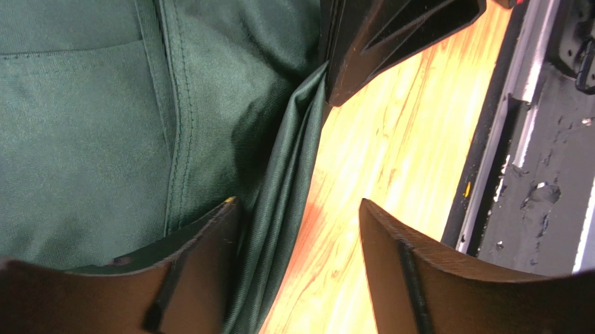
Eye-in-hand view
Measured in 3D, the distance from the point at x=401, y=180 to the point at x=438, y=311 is 141 millimeters.
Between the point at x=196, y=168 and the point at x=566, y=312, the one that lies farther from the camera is the point at x=196, y=168.
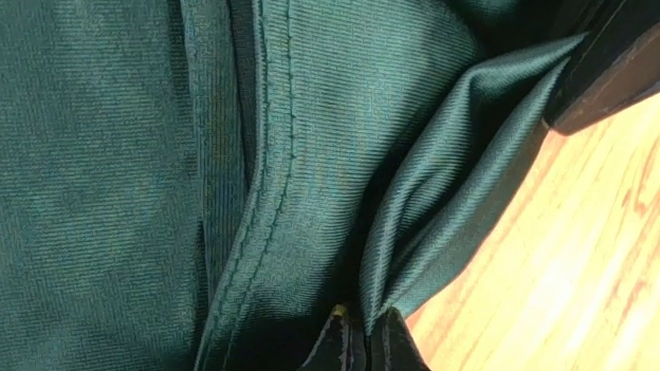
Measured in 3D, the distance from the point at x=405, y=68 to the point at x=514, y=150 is 29 millimeters.
